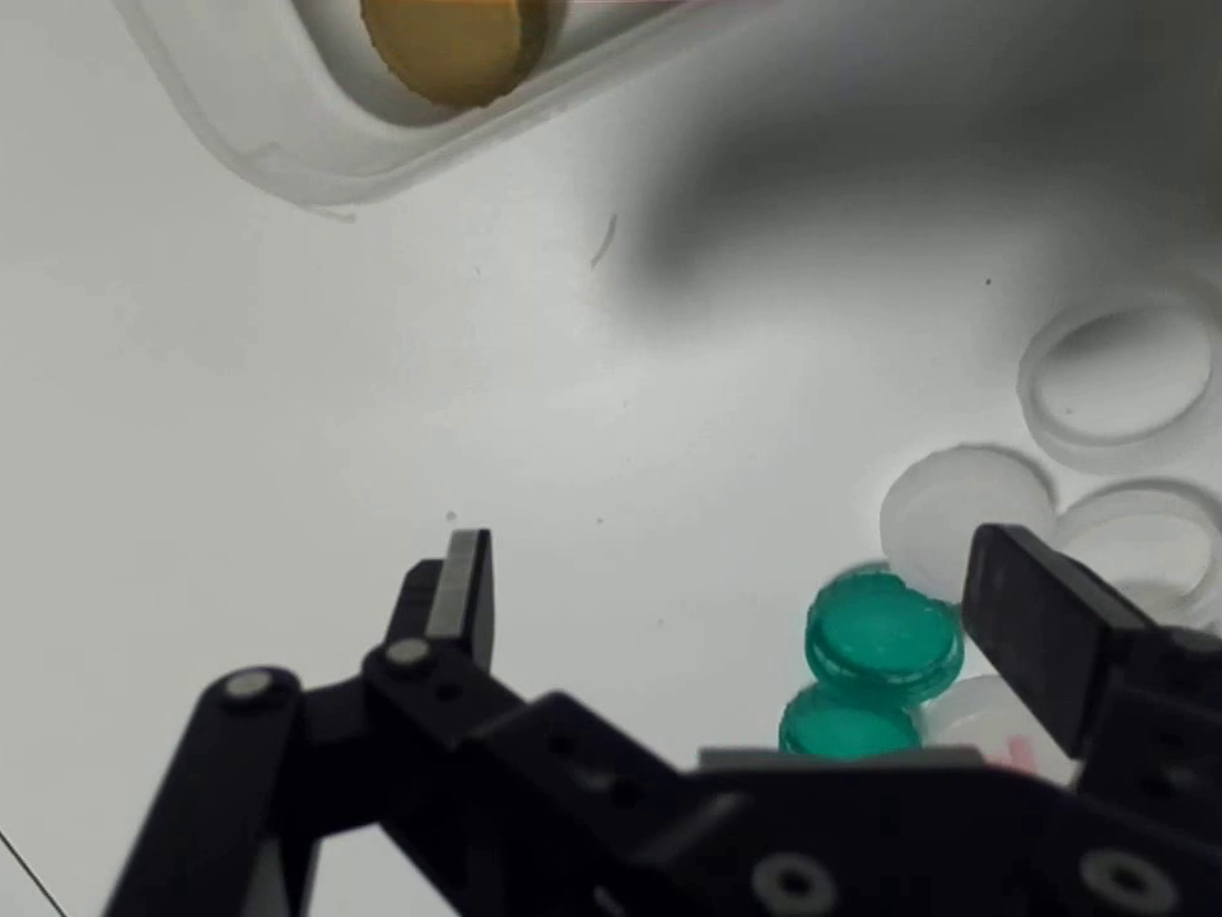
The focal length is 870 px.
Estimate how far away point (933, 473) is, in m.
0.213
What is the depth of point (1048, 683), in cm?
13.2
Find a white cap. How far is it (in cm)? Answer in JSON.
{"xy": [966, 488], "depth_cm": 21.2}
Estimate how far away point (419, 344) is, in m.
0.232
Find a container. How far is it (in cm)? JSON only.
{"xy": [294, 103], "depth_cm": 19.3}
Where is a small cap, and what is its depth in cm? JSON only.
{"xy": [836, 724], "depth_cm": 25.3}
